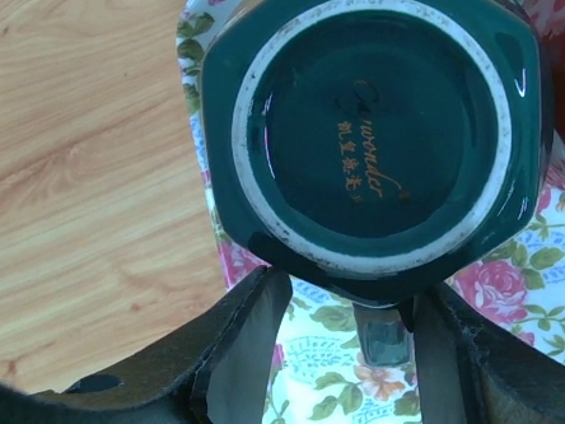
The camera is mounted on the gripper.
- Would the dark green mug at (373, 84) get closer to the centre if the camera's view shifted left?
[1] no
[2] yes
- 1
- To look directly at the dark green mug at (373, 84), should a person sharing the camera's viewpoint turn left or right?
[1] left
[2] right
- 2
